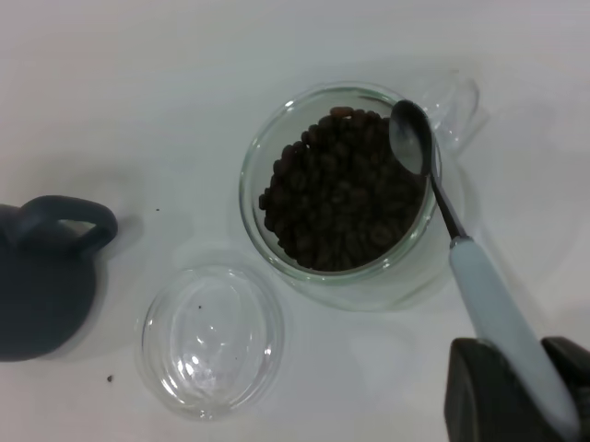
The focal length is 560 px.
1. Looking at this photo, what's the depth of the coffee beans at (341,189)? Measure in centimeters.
Roughly 24.6 cm
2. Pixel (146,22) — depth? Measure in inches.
Roughly 15.5 in
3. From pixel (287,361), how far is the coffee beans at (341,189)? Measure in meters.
Roughly 0.107 m
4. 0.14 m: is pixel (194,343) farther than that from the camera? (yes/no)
Yes
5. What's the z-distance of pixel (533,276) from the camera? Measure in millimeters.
Roughly 265 mm
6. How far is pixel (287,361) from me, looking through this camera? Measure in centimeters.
Roughly 30.0 cm
